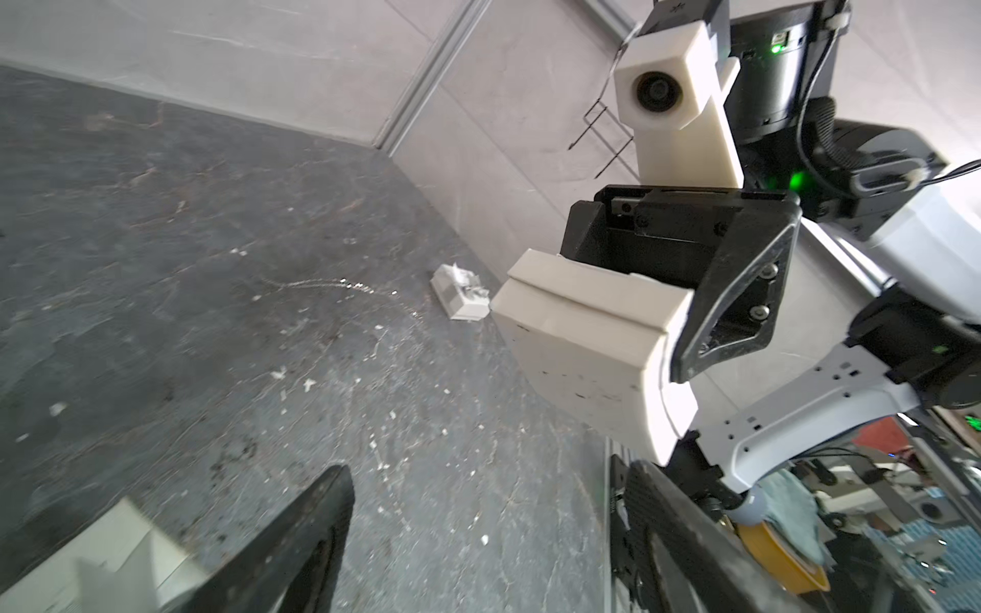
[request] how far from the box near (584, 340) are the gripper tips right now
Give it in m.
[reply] About 0.054 metres.
